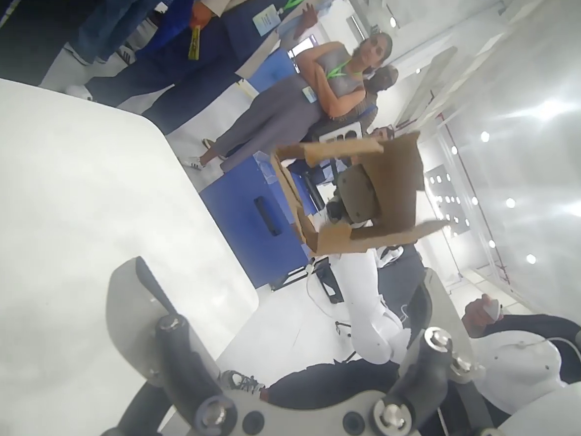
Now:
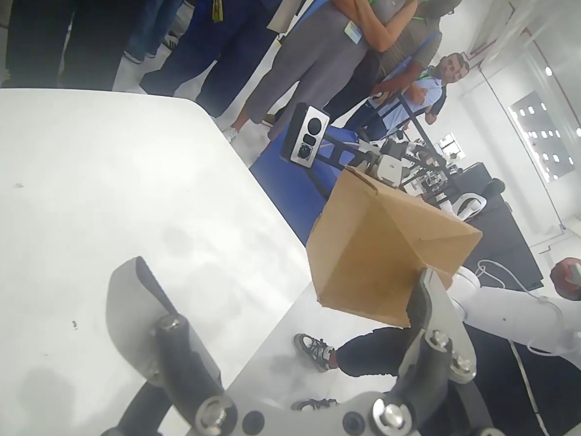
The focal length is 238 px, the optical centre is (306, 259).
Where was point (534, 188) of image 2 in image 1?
[439, 242]
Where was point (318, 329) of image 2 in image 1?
[249, 366]
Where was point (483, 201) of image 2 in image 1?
[401, 249]
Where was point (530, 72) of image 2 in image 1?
[440, 149]
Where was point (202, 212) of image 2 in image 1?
[148, 233]
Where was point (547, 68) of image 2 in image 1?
[453, 147]
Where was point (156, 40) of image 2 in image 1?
[110, 48]
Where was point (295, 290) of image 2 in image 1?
[237, 322]
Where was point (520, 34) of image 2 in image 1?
[435, 118]
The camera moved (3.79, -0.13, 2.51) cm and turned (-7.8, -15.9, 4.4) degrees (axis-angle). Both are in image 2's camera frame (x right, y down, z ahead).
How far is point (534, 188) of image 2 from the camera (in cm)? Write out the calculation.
Match in image 1: (439, 242)
Lens distortion: too large to triangulate
Depth by eye ≈ 480.5 cm
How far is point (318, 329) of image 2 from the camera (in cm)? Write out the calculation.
Match in image 1: (249, 366)
Lens distortion: small
Without the rotation = (249, 366) rotated by (7.8, 15.9, -4.4) degrees = (324, 328)
Parallax in x = 324 - 318 = 6 px, too small to triangulate
Depth by eye ≈ 161.1 cm
